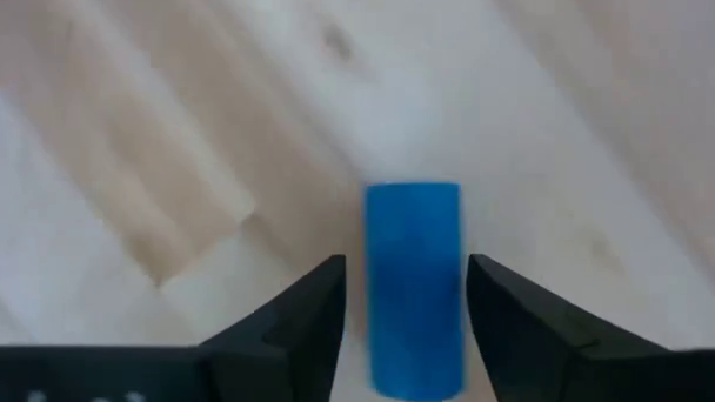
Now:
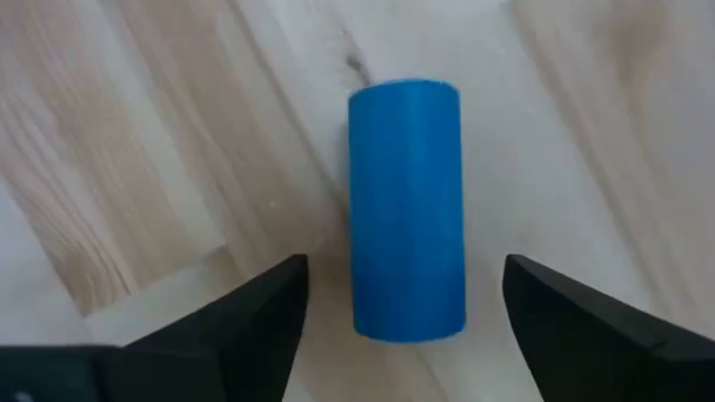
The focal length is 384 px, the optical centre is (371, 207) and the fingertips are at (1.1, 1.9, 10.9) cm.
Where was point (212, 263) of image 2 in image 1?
[248, 229]
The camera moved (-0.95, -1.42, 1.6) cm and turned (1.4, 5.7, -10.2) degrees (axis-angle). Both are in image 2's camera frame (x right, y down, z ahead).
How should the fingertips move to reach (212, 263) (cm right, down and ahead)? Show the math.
Same point in image 1: (248, 229)
Lens distortion: small
With the camera's turn undone = (248, 229) rotated by (-1.4, -5.7, 10.2) degrees = (201, 213)
Shift in y = 213 - 263 = -50 px
Pixels from centre = 213 - 207 = 6 px
Depth = (focal length * move down - pixels from centre * move ahead) / shift = (384 * (-1.42) - 6 * 1.6) / (-50) = (-545.28 - 9.6) / (-50) = -554.88 / (-50) = 11.1 cm
Right of the camera = (x - centre x) * depth / focal length = (212 - 371) * 11.1 / 384 = -4.6 cm
Down from the camera = (y - centre y) * depth / focal length = (263 - 207) * 11.1 / 384 = 1.6 cm
Offset = (right, down, depth) - fingertips = (-4.6, 1.6, 11.1) - (1.1, 1.9, 10.9) = (-5.7, -0.3, 0.2) cm
Between the fingers? no
